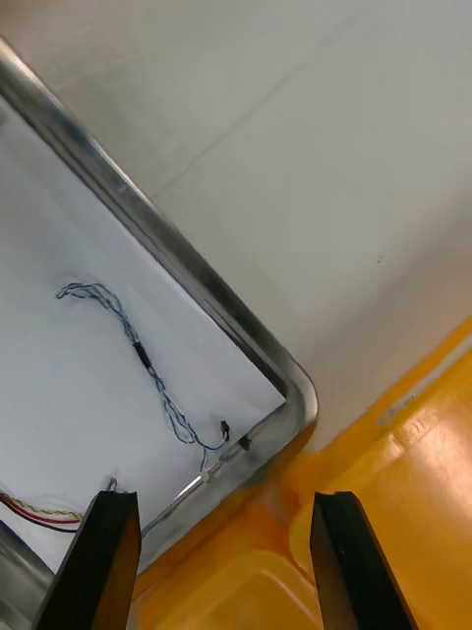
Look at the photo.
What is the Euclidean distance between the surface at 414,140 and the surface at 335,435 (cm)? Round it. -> 22 cm
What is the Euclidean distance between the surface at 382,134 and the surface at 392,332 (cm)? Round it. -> 14 cm
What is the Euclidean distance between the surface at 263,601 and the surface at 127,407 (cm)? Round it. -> 15 cm
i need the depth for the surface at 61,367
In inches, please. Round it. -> 11 in
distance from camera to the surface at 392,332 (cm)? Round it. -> 29 cm
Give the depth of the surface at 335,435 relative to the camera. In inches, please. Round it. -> 11 in
